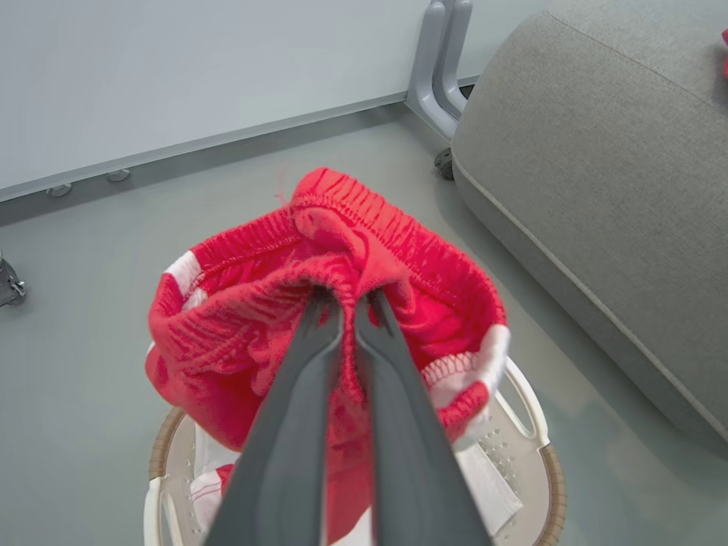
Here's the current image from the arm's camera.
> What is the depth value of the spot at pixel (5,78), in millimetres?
~376 mm
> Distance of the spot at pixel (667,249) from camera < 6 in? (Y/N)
N
